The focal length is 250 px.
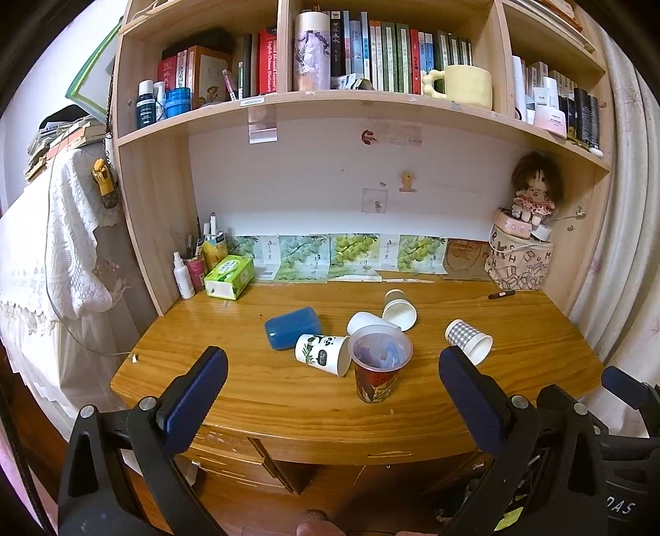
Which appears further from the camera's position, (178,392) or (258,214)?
(258,214)

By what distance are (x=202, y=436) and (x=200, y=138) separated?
0.76 metres

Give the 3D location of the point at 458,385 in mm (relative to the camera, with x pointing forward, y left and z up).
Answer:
(87, -52, -45)

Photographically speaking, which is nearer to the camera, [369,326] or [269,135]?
[369,326]

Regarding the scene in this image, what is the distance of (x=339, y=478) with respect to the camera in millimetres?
772

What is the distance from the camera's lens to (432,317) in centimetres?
54.9

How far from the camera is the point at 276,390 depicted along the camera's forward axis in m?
0.39

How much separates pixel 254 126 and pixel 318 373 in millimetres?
628

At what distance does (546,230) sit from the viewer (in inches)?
21.51

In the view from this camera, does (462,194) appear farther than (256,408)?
Yes

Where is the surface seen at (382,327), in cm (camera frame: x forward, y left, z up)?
(36.9, -7.7, -7.8)

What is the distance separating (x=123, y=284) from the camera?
1.570 feet

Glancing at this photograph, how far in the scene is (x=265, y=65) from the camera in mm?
373

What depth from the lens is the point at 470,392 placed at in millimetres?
77

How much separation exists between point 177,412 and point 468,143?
0.79 m

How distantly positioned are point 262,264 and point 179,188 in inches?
13.97

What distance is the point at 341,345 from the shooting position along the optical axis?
1.280 feet
